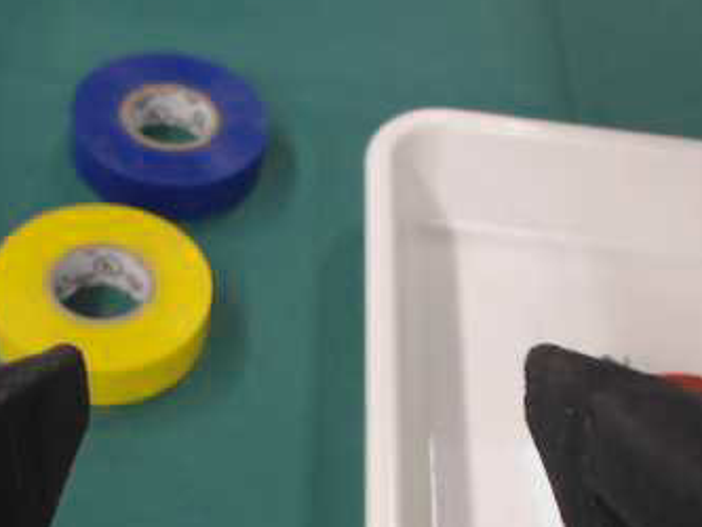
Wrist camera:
Is the spot at pixel column 251, row 60 in excess of 80 cm from the lens? Write 1 for yes and 0 for no. 0
Please report the distance between the lens and the spot at pixel column 125, row 525. I need it in cm. Just the number. 40.8
Estimate how far from the lens the spot at pixel column 344, row 405 is. I need it in cm. Just the number. 45.1
Compared with the spot at pixel column 589, row 506, is the spot at pixel column 268, row 104 closer to the camera? Write 1 for yes and 0 for no. 0
How far back from the lens is the spot at pixel column 112, row 300, in cm? Just the number. 46.2
So how far away from us is the spot at pixel column 570, row 372 in this picture, in cm? Just the number. 13.9
